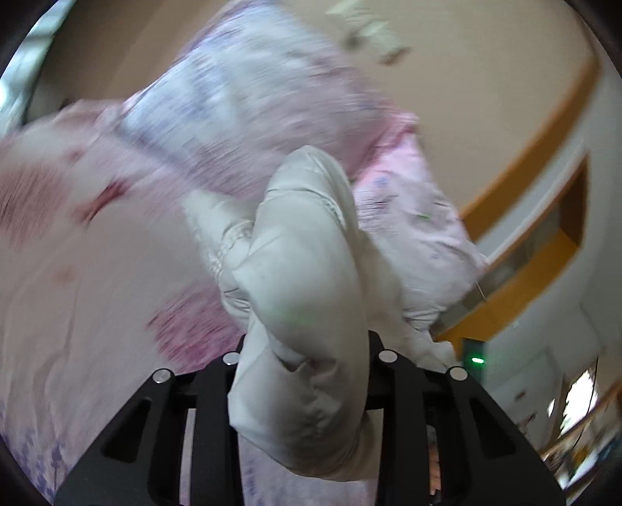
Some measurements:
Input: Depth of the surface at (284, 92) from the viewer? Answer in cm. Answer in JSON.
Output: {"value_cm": 35.3}
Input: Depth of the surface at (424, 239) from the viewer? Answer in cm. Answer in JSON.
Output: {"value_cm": 54.5}
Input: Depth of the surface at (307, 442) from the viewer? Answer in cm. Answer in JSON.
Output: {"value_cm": 5.9}
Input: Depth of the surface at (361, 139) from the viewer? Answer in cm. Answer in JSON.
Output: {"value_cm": 46.6}
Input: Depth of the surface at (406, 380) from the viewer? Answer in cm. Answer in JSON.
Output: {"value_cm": 6.8}
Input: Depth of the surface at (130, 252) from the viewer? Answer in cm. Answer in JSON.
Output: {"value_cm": 20.8}
